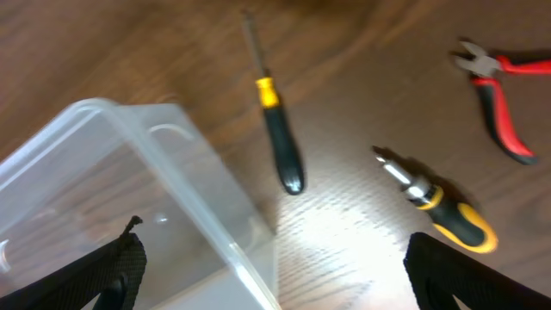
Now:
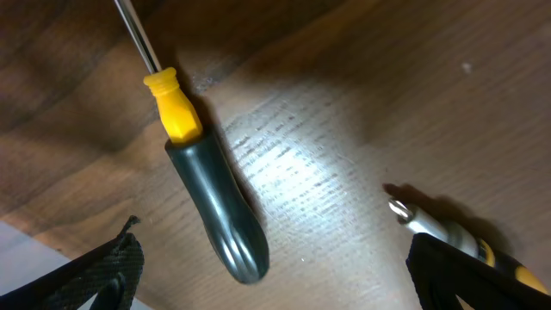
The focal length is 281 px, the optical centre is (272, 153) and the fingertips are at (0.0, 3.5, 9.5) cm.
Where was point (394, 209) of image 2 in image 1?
[378, 158]
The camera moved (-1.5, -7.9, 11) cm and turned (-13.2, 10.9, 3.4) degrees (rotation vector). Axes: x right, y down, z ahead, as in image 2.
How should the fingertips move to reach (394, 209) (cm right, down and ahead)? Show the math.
Same point in image 1: (378, 158)
Lens distortion: small
With the camera's turn undone = (378, 158) rotated by (13.2, -10.9, -3.4) degrees = (320, 89)
Parallax in y = 89 - 209 = -120 px
Pixels from centre = 89 - 153 = -64 px
Depth = (focal length * move down - pixels from centre * move ahead) / parallax = (281 * (-7.9) - (-64) * 11) / (-120) = (-2219.9 - (-704)) / (-120) = -1515.9 / (-120) = 12.6 cm
Right of the camera = (x - centre x) * depth / focal length = (394 - 272) * 12.6 / 281 = 5.5 cm
Down from the camera = (y - centre y) * depth / focal length = (209 - 153) * 12.6 / 281 = 2.5 cm
Offset = (right, down, depth) - fingertips = (5.5, 2.5, 12.6) - (0.0, 3.5, 9.5) = (5.5, -1.0, 3.1) cm
Would closing now pinch that exact spot? no
